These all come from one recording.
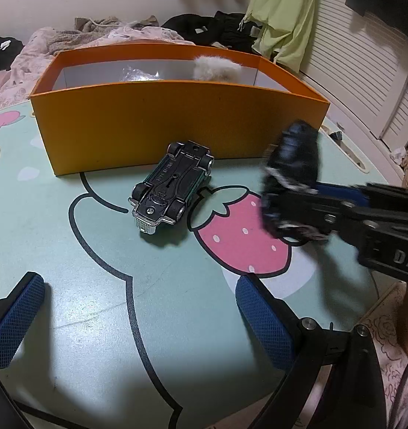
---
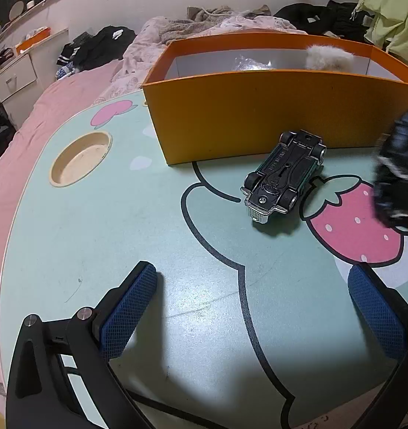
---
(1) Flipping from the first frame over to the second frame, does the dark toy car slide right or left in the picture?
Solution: Right.
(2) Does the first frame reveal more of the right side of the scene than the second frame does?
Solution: Yes.
